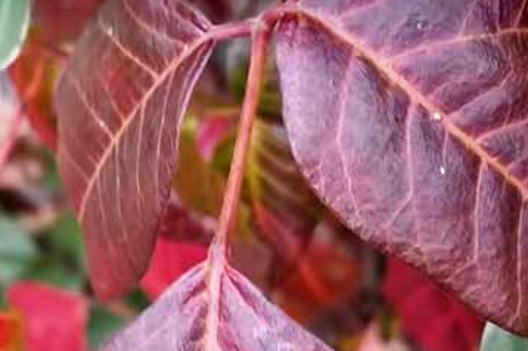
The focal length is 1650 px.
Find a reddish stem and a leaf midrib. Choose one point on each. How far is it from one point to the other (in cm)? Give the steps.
Reddish stem: pixel (244, 136), depth ≈ 22.5 cm
Leaf midrib: pixel (443, 121), depth ≈ 21.9 cm
Offset across the image ≈ 2.6 cm
Depth offset = 22.5 - 21.9 = 0.6 cm
Straight-line distance = √(offset across the image² + depth offset²) = √(2.6² + 0.6²) = 2.7 cm
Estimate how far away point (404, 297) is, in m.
0.36
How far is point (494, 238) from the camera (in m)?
0.22
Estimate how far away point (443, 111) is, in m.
0.22
